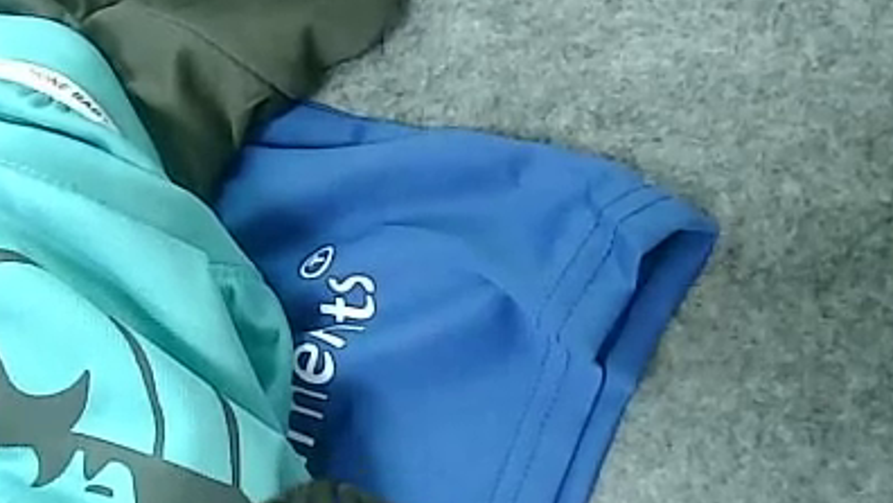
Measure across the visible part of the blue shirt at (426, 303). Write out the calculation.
Physical size ≈ 13.6 cm
Endpoints: (219, 204), (628, 400)
Apparent size = sqrt((628 - 219)^2 + (400 - 204)^2) = 454 px
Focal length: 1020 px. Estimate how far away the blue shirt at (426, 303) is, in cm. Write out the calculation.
Depth = focal length * physical size / apparent size = 1020 * 13.6 / 454 = 30.6 cm
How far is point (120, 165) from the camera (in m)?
0.273
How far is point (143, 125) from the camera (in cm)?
29.8
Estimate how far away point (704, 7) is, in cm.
30.0
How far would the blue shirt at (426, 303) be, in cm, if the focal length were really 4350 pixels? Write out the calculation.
Depth = focal length * physical size / apparent size = 4350 * 13.6 / 454 = 130.3 cm
